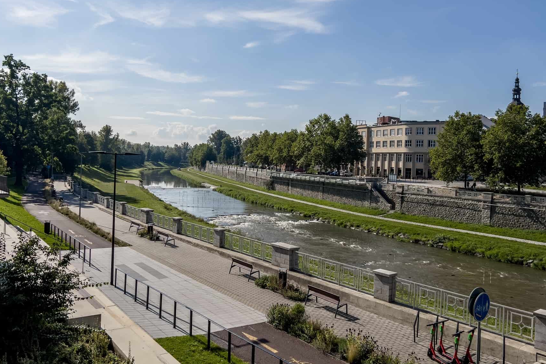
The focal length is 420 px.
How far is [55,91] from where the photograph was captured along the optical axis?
200ft

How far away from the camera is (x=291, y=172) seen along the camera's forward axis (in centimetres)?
7280

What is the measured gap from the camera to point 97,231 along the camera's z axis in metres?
26.5

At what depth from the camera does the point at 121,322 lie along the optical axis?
11257 millimetres

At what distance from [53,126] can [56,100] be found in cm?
372

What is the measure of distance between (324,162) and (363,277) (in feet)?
168

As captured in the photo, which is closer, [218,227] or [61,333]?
[61,333]

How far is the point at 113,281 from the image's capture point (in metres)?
15.8

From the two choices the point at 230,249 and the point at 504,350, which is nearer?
the point at 504,350

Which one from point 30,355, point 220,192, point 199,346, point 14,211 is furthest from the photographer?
point 220,192

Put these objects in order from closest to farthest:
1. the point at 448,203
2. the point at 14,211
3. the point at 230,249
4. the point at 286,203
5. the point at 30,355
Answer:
the point at 30,355
the point at 230,249
the point at 14,211
the point at 448,203
the point at 286,203

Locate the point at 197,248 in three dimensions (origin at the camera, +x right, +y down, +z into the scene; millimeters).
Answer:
(-3919, 3509, 22255)

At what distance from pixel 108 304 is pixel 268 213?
37614 millimetres

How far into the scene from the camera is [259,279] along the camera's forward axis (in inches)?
632

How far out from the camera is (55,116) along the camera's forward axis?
5513cm

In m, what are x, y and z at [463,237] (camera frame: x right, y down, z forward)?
(14.81, 4.32, 32.59)

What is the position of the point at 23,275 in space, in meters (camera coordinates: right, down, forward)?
(-4.92, 1.84, 8.45)

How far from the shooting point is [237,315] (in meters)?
12.6

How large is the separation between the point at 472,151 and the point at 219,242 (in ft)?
98.3

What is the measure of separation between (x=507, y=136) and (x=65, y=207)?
38.4 m

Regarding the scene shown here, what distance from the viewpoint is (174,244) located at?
2330 centimetres

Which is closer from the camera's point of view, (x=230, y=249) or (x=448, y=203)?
(x=230, y=249)

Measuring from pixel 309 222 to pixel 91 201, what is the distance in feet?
72.7
